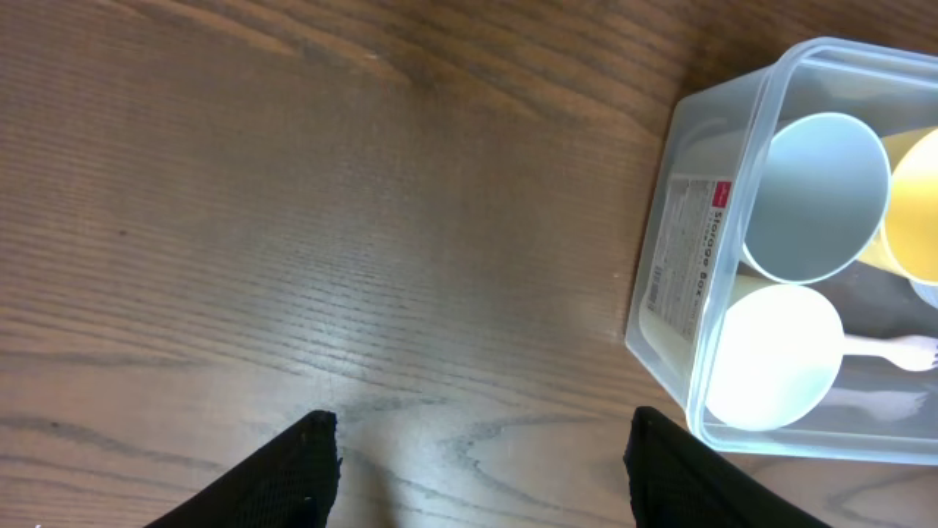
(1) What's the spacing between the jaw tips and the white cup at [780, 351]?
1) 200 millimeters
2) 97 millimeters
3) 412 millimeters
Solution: 1
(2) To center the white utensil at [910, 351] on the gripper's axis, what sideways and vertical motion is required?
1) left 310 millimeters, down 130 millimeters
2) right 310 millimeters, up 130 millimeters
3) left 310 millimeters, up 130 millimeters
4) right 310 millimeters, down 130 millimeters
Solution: 4
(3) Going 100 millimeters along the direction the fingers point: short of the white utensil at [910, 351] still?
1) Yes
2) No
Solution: 1
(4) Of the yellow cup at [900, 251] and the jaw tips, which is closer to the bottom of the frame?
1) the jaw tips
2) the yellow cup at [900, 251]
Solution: 1
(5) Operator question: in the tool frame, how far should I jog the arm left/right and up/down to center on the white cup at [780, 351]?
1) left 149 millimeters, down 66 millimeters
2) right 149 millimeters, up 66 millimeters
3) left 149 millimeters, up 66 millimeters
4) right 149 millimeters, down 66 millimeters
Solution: 4
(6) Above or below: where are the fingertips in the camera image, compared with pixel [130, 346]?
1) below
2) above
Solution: 1
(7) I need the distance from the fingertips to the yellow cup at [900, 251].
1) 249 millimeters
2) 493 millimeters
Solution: 1
